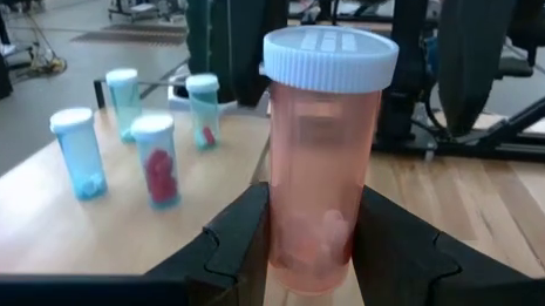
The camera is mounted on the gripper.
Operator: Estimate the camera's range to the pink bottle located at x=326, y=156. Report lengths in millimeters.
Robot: Roughly 81 millimeters
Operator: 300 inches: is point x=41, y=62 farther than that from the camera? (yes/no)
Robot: No
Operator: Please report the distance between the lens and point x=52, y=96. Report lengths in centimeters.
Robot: Roughly 303.2 centimeters
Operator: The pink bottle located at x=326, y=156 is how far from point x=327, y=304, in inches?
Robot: Roughly 12.7 inches
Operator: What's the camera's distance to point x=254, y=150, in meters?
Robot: Roughly 0.335 meters
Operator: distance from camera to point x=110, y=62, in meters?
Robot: Roughly 3.763 meters
